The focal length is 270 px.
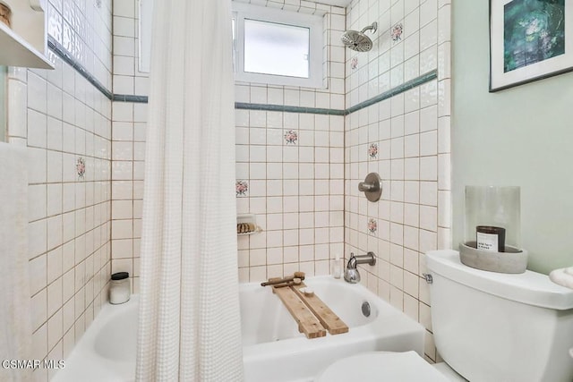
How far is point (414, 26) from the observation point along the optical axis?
130 cm

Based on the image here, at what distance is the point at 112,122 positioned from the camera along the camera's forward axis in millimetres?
1570

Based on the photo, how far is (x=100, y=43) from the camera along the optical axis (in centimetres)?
139

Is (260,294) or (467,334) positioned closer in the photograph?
(467,334)

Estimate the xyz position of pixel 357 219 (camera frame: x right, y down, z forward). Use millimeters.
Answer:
(468, 189, 1793)

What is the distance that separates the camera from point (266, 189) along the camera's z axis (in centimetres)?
181

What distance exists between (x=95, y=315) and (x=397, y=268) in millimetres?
1535

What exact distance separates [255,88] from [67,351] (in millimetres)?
1604

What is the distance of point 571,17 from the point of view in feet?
2.43

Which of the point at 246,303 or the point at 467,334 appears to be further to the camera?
the point at 246,303

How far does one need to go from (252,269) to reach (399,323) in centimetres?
92

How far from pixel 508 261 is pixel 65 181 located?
4.94 ft

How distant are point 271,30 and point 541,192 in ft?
5.90

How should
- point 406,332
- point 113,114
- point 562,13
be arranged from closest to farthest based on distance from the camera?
point 562,13 → point 406,332 → point 113,114

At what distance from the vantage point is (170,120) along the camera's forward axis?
869mm

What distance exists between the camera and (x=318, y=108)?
189cm

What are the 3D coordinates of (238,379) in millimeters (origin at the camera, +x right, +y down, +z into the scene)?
(-167, 657, 947)

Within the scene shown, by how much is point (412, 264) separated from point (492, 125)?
27.3 inches

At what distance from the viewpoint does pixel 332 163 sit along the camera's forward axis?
1934mm

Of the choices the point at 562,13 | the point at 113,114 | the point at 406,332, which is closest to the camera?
the point at 562,13

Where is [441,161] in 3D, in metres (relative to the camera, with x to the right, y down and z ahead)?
(0.66, -0.12, 1.15)

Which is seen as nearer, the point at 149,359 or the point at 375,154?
the point at 149,359

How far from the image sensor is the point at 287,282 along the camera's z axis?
5.88ft
